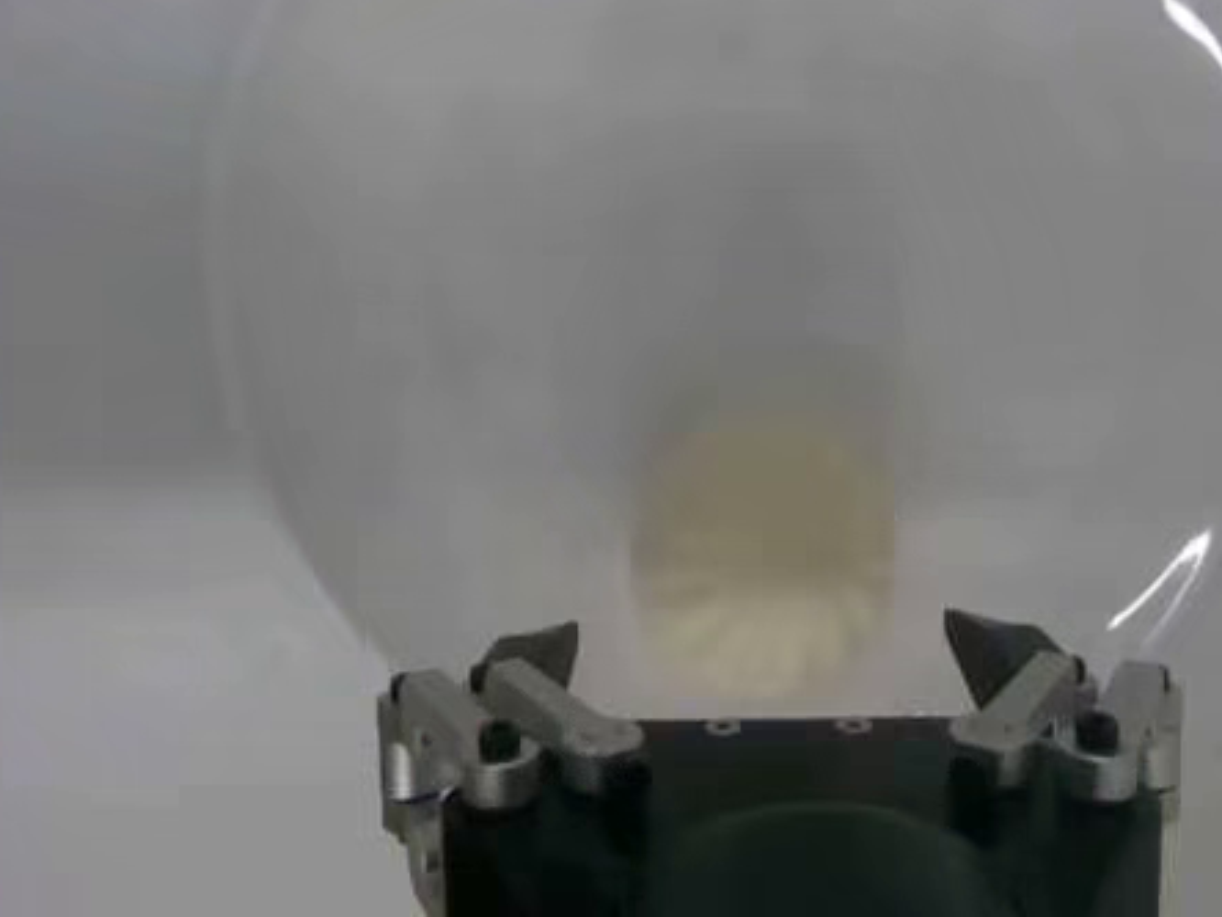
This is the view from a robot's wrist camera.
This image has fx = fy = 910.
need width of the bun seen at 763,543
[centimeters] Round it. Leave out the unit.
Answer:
8
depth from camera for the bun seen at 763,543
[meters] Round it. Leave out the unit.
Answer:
0.28
